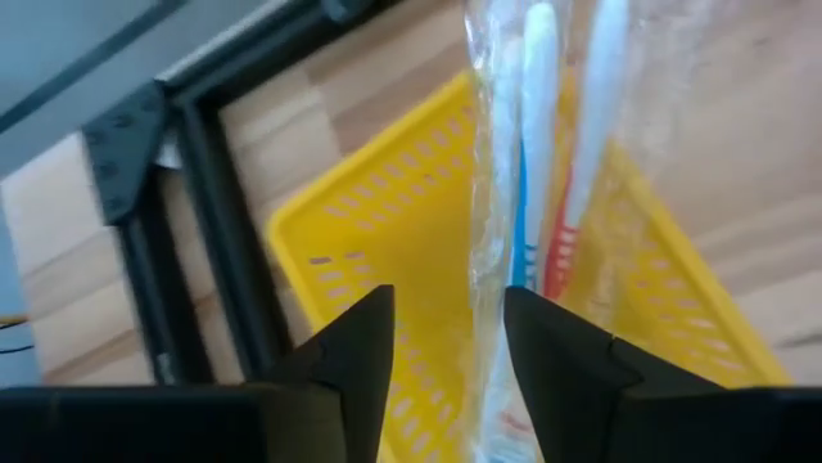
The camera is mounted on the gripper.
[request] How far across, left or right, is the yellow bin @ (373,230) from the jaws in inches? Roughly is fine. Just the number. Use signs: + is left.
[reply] 1
